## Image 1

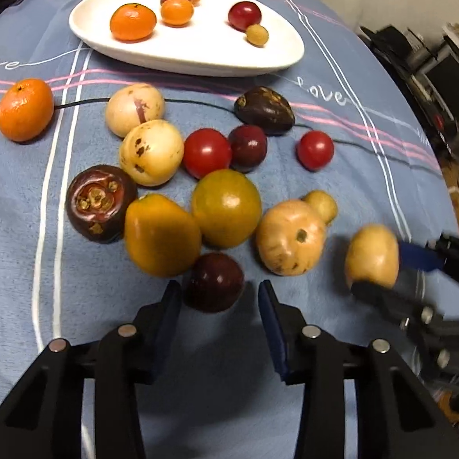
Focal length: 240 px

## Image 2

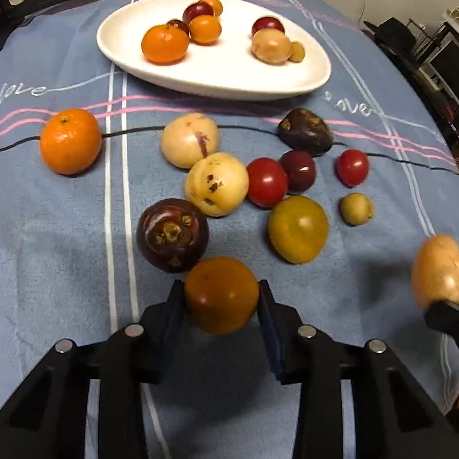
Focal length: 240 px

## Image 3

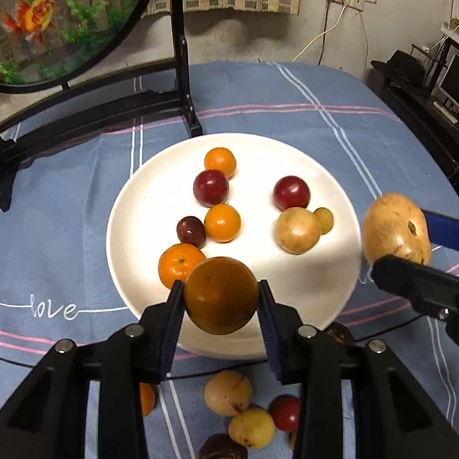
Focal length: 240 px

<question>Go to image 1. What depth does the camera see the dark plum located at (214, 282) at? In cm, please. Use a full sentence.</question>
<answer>The scene depth at the dark plum located at (214, 282) is 11.1 centimetres.</answer>
